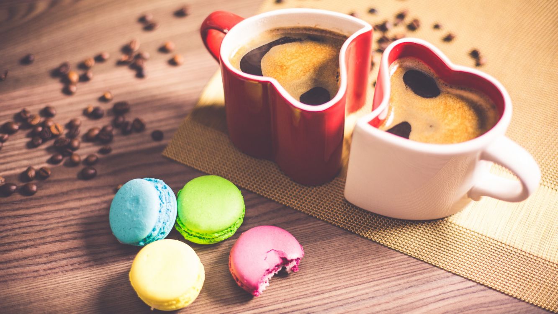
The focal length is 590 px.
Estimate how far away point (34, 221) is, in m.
0.393
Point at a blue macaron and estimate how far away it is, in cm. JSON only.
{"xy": [142, 211], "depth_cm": 36.1}
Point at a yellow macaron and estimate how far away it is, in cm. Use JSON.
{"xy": [167, 275], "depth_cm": 34.5}
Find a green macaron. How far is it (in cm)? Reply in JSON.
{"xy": [209, 209], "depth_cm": 36.8}
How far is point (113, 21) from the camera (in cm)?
49.2
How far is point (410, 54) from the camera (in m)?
0.371
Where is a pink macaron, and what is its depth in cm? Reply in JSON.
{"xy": [263, 257], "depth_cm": 35.2}
